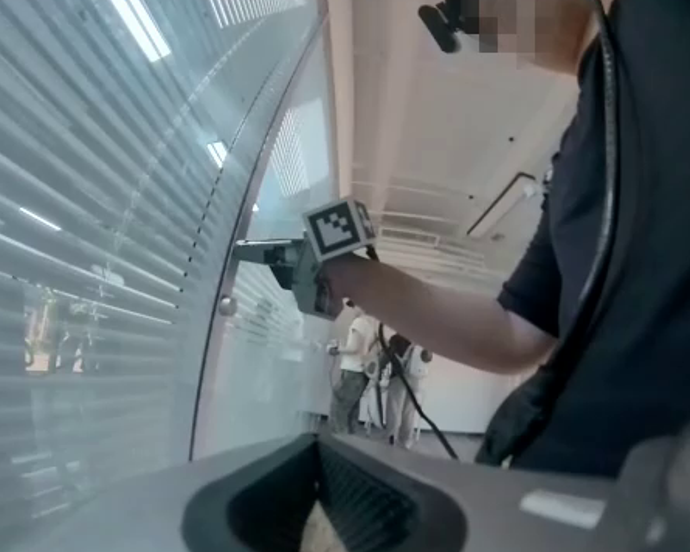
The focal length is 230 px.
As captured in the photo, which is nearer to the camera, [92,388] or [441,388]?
[92,388]

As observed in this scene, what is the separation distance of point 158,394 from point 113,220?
0.704ft

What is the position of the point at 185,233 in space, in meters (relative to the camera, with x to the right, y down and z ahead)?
(-0.211, -0.066, 0.273)

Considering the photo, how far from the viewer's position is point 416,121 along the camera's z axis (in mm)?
2691

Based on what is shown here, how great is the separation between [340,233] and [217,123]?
0.276m

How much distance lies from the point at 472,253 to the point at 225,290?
15.773 ft

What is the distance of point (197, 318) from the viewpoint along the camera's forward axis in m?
0.298

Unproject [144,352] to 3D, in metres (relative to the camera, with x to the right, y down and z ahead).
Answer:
(-0.229, 0.081, 0.198)

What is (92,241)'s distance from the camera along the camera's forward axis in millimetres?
138

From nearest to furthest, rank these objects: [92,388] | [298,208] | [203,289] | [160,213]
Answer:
[92,388]
[160,213]
[203,289]
[298,208]

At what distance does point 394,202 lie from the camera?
3.986 m

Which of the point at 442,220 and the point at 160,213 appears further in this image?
the point at 442,220

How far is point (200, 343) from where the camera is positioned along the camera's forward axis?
11.84 inches

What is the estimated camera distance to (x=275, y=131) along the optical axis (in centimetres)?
50.3

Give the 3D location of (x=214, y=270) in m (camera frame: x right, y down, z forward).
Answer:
(-0.205, -0.015, 0.339)

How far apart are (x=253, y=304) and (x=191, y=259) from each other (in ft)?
0.812

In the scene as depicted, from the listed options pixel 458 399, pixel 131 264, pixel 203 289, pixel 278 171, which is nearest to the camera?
pixel 131 264

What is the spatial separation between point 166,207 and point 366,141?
131.49 inches

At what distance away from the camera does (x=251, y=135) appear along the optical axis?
1.407 feet

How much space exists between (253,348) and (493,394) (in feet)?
15.273

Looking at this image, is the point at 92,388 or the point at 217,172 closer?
the point at 92,388

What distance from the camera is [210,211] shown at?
325 mm

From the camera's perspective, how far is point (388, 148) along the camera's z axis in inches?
121.78
